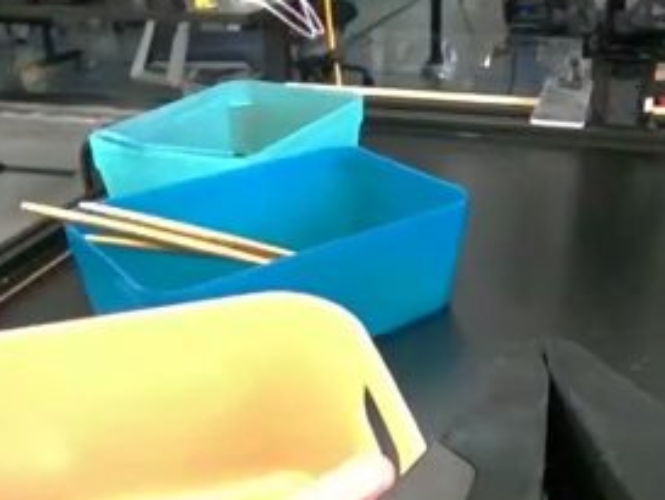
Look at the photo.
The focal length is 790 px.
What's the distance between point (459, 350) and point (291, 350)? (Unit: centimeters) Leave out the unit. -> 13.1
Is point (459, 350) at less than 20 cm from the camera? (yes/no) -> no
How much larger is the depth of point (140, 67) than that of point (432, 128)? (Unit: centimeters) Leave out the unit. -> 240.5
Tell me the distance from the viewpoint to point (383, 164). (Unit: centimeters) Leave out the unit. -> 48.6
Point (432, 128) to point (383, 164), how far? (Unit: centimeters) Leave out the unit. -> 27.9
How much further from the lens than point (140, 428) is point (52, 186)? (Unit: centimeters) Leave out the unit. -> 277.6
